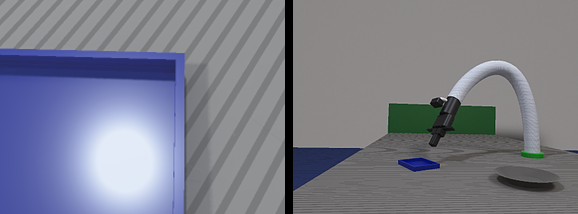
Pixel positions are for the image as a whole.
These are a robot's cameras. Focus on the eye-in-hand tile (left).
What's the 3D distance point <122, 212> to the tray near <58, 151>, in cm? Return JSON.
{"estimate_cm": 3.9}

Tell me the distance from the viewpoint to the tray near <58, 151>. Answer in cm. Return JSON.
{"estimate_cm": 21.5}

Distance between point <95, 80> and point <230, 155> please
Answer in cm. Return JSON.
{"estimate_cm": 7.0}

